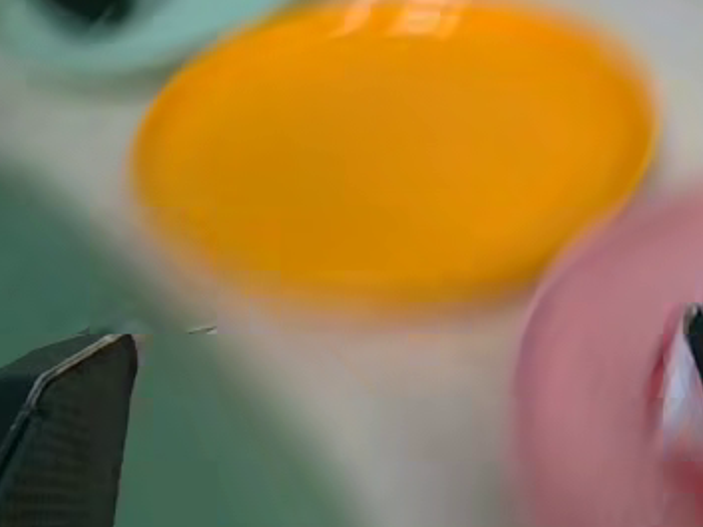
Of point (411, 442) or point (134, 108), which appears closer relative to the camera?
point (411, 442)

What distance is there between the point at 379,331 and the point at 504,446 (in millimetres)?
56

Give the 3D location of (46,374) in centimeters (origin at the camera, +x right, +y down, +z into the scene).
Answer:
(-3.0, 1.1, 7.5)

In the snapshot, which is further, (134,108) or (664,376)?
(134,108)

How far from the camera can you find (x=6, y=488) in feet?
0.205

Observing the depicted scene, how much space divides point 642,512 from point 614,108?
0.168 meters

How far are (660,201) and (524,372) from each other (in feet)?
0.274

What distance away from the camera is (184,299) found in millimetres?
267

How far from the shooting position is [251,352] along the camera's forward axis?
0.247 metres

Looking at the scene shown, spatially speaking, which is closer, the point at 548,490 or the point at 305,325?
the point at 548,490

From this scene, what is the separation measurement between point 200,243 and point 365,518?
12.3cm

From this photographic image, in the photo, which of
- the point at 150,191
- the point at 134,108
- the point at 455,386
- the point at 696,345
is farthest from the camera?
the point at 134,108

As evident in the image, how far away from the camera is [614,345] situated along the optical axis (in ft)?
0.732

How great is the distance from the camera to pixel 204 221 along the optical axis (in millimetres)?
290

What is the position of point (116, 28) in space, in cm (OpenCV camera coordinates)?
(-12.5, -12.5, 42.2)

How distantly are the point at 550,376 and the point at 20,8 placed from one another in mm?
371

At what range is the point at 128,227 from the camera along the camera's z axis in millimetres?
299

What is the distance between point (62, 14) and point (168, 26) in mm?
53

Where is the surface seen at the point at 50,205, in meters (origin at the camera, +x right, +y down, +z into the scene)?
(-0.120, -0.023, 0.312)

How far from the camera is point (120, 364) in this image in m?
0.093

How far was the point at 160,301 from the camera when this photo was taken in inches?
10.51

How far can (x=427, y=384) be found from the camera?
0.230 meters

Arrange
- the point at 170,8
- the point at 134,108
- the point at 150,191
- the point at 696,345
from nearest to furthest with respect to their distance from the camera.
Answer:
1. the point at 696,345
2. the point at 150,191
3. the point at 134,108
4. the point at 170,8
